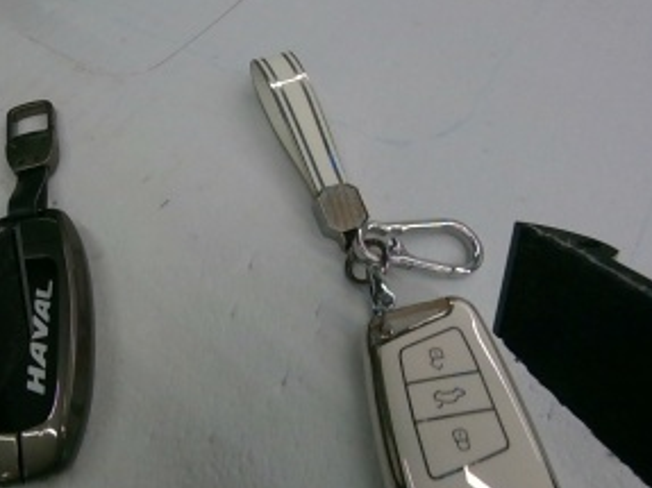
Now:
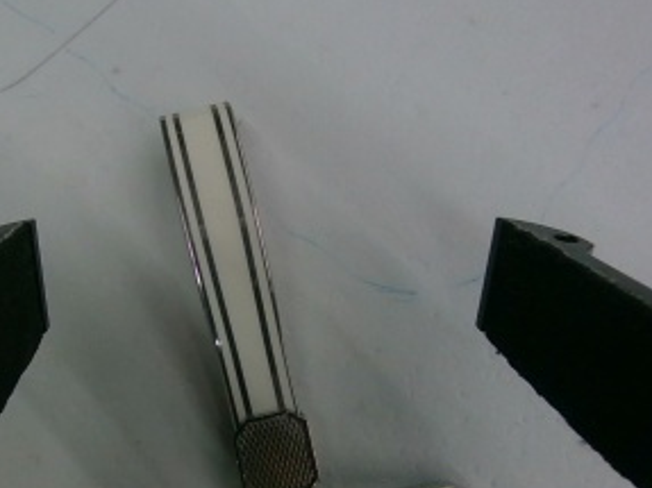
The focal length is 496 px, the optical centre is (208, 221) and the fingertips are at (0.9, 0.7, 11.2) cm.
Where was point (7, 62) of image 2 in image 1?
[149, 57]
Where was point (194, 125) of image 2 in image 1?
[274, 61]
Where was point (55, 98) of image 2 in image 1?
[181, 71]
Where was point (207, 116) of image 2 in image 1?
[281, 57]
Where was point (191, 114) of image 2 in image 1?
[272, 57]
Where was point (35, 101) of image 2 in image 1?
[169, 73]
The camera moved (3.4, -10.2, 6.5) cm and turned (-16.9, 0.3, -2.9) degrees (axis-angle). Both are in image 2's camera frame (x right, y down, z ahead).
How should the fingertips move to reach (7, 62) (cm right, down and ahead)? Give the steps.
Same point in image 1: (149, 57)
Lens distortion: small
Corrected for the turn = (149, 57) rotated by (16.9, -0.3, 2.9) degrees = (150, -133)
Disparity in y = -133 - 62 = -195 px
Pixels from centre = -133 - 221 = -354 px
Depth = (focal length * move down - pixels from centre * move ahead) / disparity = (496 * (-10.2) - (-354) * 6.5) / (-195) = (-5059.2 - (-2301)) / (-195) = -2758.2 / (-195) = 14.1 cm
Right of the camera = (x - centre x) * depth / focal length = (7 - 208) * 14.1 / 496 = -5.7 cm
Down from the camera = (y - centre y) * depth / focal length = (62 - 221) * 14.1 / 496 = -4.5 cm
Offset = (right, down, depth) - fingertips = (-5.7, -4.5, 14.1) - (0.9, 0.7, 11.2) = (-6.6, -5.2, 2.9) cm
Between the fingers? no
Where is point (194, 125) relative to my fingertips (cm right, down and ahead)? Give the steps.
Same point in image 1: (274, 61)
Lens distortion: small
Corrected for the turn = (274, 61) rotated by (16.9, -0.3, 2.9) degrees = (295, -119)
Disparity in y = -119 - 125 = -244 px
Pixels from centre = -119 - 221 = -340 px
Depth = (focal length * move down - pixels from centre * move ahead) / disparity = (496 * (-10.2) - (-340) * 6.5) / (-244) = (-5059.2 - (-2210)) / (-244) = -2849.2 / (-244) = 11.7 cm
Right of the camera = (x - centre x) * depth / focal length = (194 - 208) * 11.7 / 496 = -0.3 cm
Down from the camera = (y - centre y) * depth / focal length = (125 - 221) * 11.7 / 496 = -2.3 cm
Offset = (right, down, depth) - fingertips = (-0.3, -2.3, 11.7) - (0.9, 0.7, 11.2) = (-1.2, -3.0, 0.5) cm
Between the fingers? no
